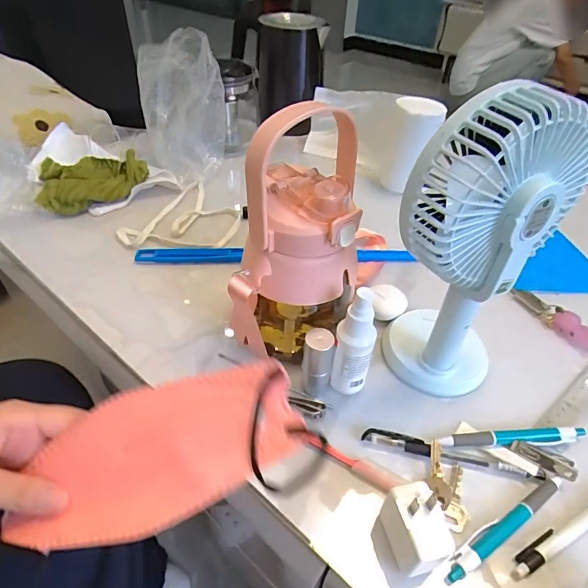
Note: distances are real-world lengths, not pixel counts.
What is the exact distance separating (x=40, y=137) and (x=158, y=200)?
25.80 inches

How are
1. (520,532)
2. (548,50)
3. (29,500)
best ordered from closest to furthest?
(29,500) → (520,532) → (548,50)

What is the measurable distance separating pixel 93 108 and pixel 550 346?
125.7 centimetres

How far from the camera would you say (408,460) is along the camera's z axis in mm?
350

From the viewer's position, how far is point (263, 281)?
0.345 meters

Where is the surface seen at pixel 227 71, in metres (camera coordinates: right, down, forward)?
(-0.105, -0.352, 0.672)

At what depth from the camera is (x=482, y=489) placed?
332 millimetres

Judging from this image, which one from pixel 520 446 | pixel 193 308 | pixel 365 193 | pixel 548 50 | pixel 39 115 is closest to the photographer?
pixel 520 446

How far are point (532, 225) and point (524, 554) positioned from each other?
0.754 ft

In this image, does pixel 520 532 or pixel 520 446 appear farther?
pixel 520 446

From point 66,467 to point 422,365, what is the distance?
0.299 meters

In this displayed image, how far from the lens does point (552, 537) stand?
0.305 meters

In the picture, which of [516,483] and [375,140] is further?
[375,140]

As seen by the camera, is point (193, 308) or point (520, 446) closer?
point (520, 446)

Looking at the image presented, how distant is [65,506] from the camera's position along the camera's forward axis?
242 millimetres

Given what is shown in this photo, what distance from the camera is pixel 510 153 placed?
0.778ft

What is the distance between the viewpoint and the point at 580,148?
25.9 centimetres

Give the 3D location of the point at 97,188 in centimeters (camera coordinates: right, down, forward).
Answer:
(-29.1, -15.6, 63.0)

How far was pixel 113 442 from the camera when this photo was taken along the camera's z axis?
0.817 ft

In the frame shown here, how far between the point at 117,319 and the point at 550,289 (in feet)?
1.657

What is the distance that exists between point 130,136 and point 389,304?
0.530 meters

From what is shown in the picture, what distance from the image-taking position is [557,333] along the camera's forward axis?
1.508 ft

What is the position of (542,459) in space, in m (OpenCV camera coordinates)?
(0.204, 0.136, 0.345)
